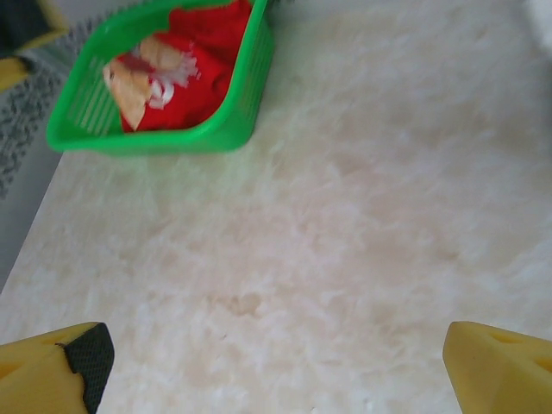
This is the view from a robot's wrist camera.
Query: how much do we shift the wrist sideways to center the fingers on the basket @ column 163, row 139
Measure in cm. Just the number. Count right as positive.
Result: -13.4
